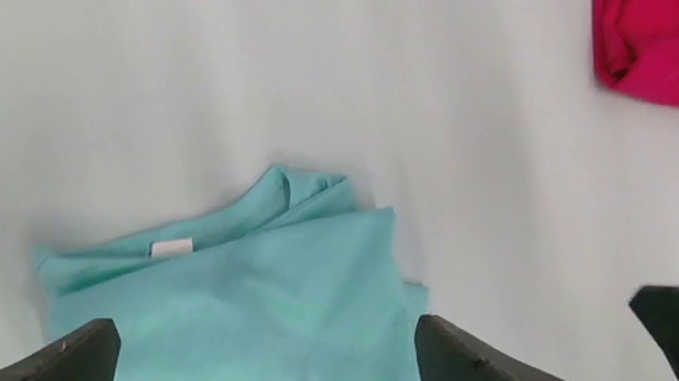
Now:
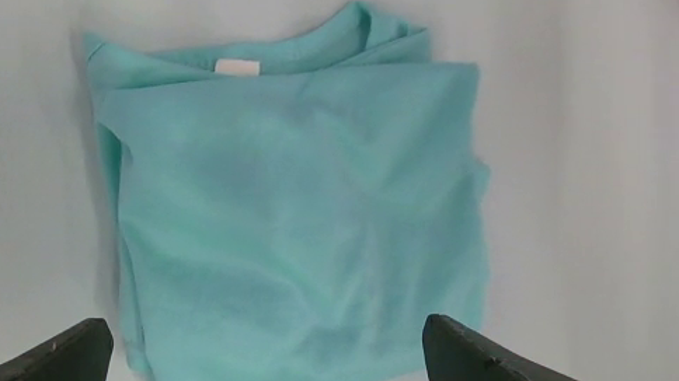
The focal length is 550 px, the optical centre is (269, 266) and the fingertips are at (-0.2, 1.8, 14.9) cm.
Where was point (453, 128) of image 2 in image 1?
[378, 266]
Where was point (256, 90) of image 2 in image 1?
[188, 268]
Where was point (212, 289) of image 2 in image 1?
out of view
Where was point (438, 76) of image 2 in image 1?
[356, 224]
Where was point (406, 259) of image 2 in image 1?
out of view
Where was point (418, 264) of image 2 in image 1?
out of view
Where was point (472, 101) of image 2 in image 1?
[391, 240]
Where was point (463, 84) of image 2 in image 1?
[381, 227]
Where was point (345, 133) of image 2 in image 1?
[275, 291]
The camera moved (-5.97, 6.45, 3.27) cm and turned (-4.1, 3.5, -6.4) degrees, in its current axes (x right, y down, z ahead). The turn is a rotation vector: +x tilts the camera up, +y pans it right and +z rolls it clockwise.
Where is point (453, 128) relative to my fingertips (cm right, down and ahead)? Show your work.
In image 1: (378, 266)
Lens distortion: small
Corrected for the turn = (378, 266) rotated by (4.1, -3.5, 6.4) degrees = (345, 237)
Shift in y = 237 - 128 = 109 px
Pixels from centre = 237 - 266 = -29 px
Depth = (focal length * move down - pixels from centre * move ahead) / shift = (550 * 6.45 - (-29) * 3.27) / 109 = (3547.5 - (-94.83)) / 109 = 3642.33 / 109 = 33.4 cm
Right of the camera = (x - centre x) * depth / focal length = (453 - 269) * 33.4 / 550 = 11.2 cm
Down from the camera = (y - centre y) * depth / focal length = (128 - 266) * 33.4 / 550 = -8.4 cm
From the fingertips = (right, down, depth) - fingertips = (11.2, -8.4, 33.4) - (-0.2, 1.8, 14.9) = (11.4, -10.2, 18.5) cm
Is that point where the fingertips would close? no
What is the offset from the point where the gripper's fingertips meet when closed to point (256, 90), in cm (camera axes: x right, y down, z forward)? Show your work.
In image 1: (188, 268)
Lens distortion: small
Corrected for the turn = (188, 268) rotated by (4.1, -3.5, 6.4) degrees = (156, 217)
Shift in y = 217 - 90 = 127 px
Pixels from centre = 217 - 266 = -49 px
Depth = (focal length * move down - pixels from centre * move ahead) / shift = (550 * 6.45 - (-49) * 3.27) / 127 = (3547.5 - (-160.23)) / 127 = 3707.73 / 127 = 29.2 cm
Right of the camera = (x - centre x) * depth / focal length = (256 - 269) * 29.2 / 550 = -0.7 cm
Down from the camera = (y - centre y) * depth / focal length = (90 - 266) * 29.2 / 550 = -9.3 cm
From the fingertips = (right, down, depth) - fingertips = (-0.7, -9.3, 29.2) - (-0.2, 1.8, 14.9) = (-0.5, -11.1, 14.3) cm
Is that point where the fingertips would close? no
